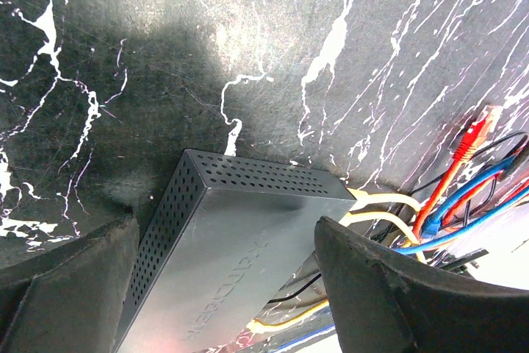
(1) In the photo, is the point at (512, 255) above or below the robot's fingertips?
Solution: below
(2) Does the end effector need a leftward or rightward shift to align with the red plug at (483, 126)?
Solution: right
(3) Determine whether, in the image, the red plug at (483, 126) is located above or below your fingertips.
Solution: above
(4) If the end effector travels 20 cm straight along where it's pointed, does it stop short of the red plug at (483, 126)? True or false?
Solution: false
